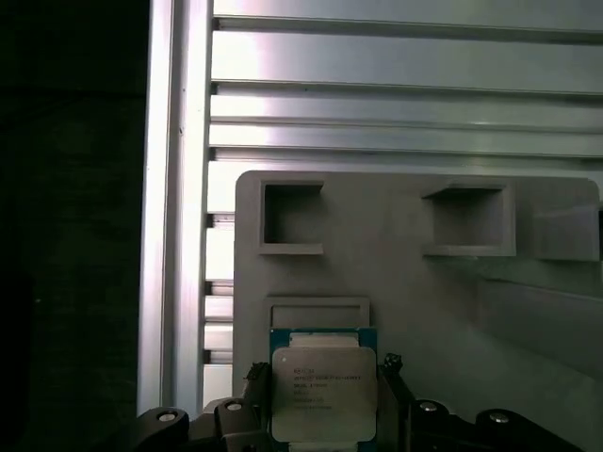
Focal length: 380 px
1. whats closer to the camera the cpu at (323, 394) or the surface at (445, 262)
cpu at (323, 394)
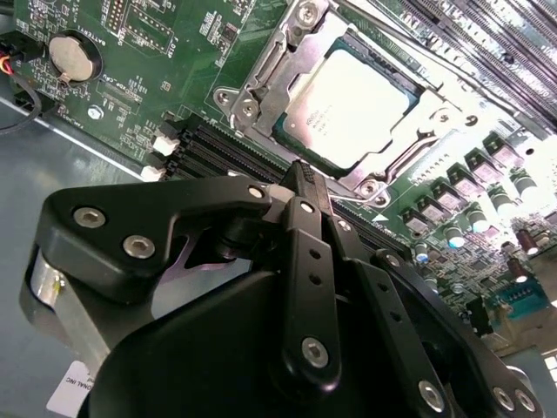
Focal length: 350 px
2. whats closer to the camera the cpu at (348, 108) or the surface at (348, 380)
surface at (348, 380)
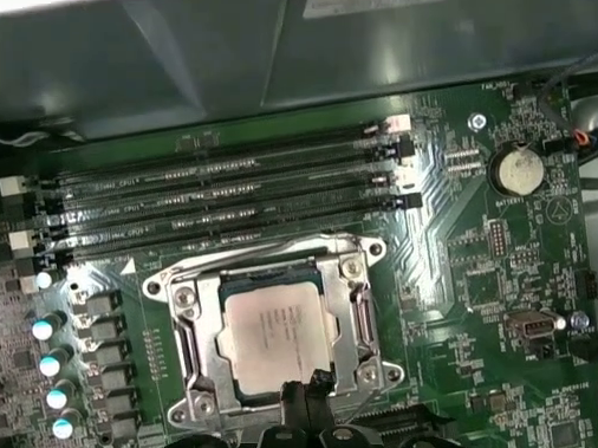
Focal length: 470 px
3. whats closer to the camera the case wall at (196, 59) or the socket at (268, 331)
case wall
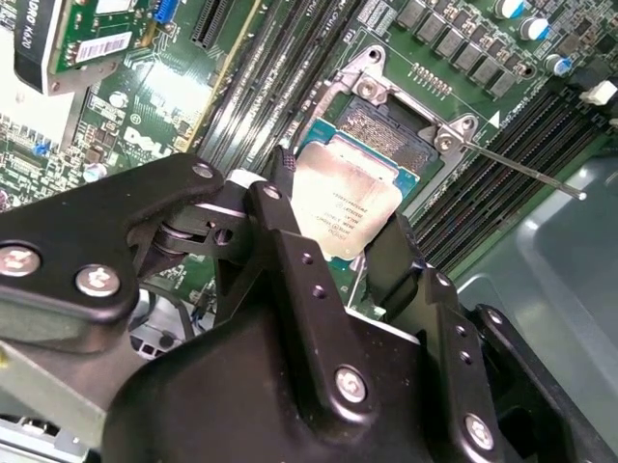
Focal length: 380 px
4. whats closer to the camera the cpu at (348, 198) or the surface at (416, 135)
cpu at (348, 198)
